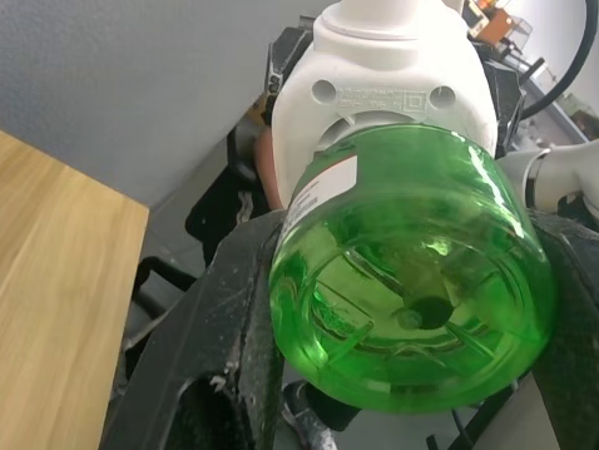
More than 90 millimetres wide: is that true of the translucent green bottle located at x=412, y=282?
(A) No
(B) Yes
A
What's the camera depth reading for the translucent green bottle located at x=412, y=282?
(A) 149 millimetres
(B) 76 millimetres
(C) 39 millimetres
(D) 289 millimetres
B
